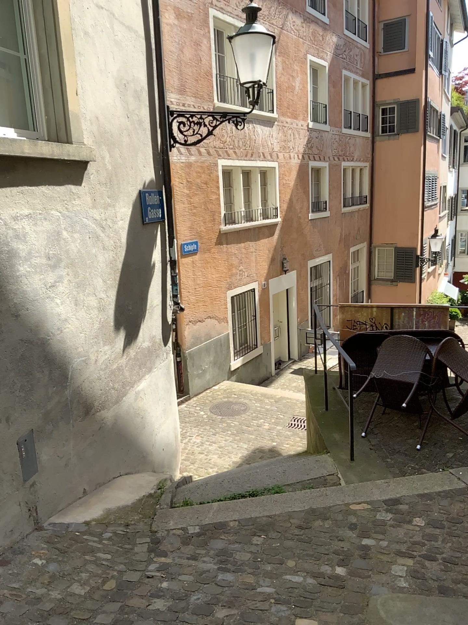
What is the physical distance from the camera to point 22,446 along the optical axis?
3.20 m

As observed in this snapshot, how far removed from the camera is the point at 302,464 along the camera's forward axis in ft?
14.4

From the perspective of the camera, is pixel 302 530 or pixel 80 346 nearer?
pixel 302 530

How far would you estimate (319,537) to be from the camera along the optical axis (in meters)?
3.23

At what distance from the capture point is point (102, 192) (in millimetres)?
4055

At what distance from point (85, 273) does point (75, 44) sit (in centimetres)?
162

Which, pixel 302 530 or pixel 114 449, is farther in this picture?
pixel 114 449

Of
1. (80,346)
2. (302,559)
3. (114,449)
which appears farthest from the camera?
(114,449)

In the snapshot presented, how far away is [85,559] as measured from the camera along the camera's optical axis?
3.02 meters

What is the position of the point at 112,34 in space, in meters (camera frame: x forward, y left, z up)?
(4.20, 0.99, 2.23)

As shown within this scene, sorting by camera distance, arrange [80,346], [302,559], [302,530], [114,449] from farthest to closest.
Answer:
[114,449] > [80,346] > [302,530] > [302,559]

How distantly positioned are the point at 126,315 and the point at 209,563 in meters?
2.30

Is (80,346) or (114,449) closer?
(80,346)

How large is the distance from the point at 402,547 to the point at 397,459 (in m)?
1.39

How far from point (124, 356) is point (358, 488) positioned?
7.28 feet

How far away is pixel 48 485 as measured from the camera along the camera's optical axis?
11.4 ft

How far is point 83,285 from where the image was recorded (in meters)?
3.85

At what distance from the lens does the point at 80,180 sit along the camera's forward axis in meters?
3.66

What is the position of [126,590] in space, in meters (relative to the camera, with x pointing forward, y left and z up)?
(2.71, 0.57, -1.46)

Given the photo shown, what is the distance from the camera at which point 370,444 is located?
4.81 m

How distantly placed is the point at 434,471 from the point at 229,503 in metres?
1.63

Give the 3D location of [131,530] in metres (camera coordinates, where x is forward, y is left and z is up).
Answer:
(3.40, 0.68, -1.44)

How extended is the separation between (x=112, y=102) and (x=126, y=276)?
1.43 metres
